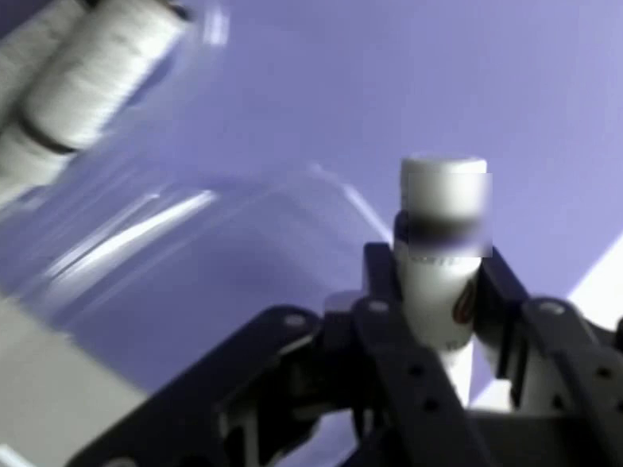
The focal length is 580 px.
Q1. Estimate the distance from the camera to the surface at (552, 442). Answer in mm. Answer in a sentence.
A1. I'd say 90 mm.

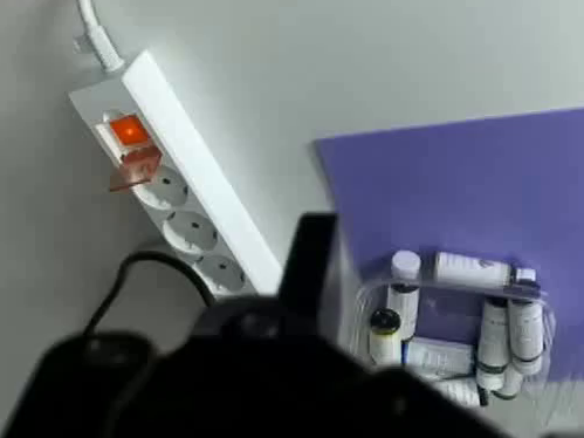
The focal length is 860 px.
Q2. Estimate the distance from the camera to the surface at (506, 384). Answer in mm. Answer in a sentence.
A2. I'd say 665 mm.

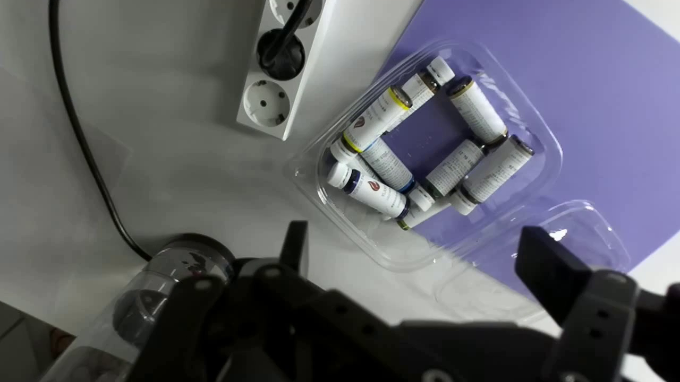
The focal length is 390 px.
Q3. Estimate the distance from the camera to the surface at (293, 228). Answer in mm. Answer in a sentence.
A3. I'd say 145 mm.

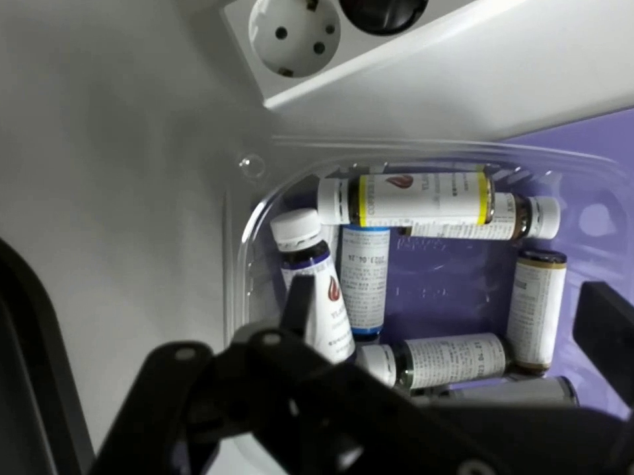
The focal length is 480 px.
Q4. Estimate the distance from the camera to the surface at (273, 23). Answer in mm. Answer in a sentence.
A4. I'd say 227 mm.

